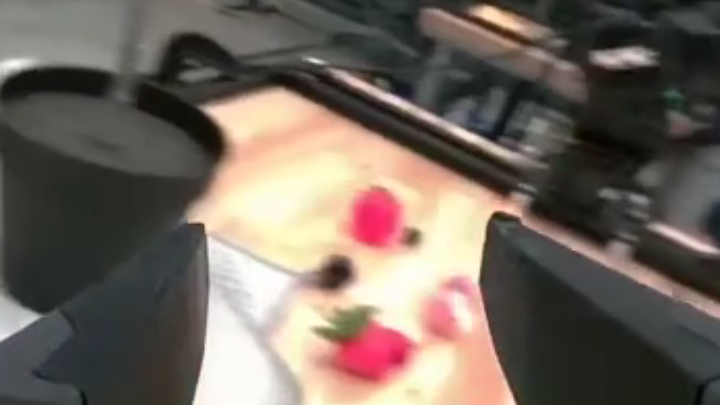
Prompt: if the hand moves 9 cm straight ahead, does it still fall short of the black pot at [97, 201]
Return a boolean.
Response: True

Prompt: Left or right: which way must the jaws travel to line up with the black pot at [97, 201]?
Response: Left for the black pot at [97, 201].

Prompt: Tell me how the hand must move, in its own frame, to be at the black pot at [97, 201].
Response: Shift 9.1 cm to the left, 7.6 cm down and 17.5 cm forward.

